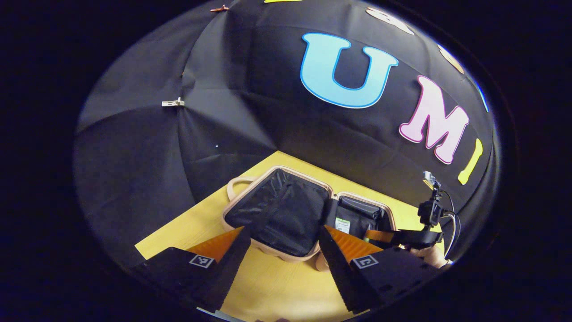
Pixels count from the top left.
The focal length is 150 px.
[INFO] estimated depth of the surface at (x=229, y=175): 0.705m
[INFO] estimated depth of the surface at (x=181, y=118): 0.441m
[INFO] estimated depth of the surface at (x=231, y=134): 0.612m
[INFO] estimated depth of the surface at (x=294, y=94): 0.459m
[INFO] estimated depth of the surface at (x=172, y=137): 0.443m
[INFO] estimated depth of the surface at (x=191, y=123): 0.481m
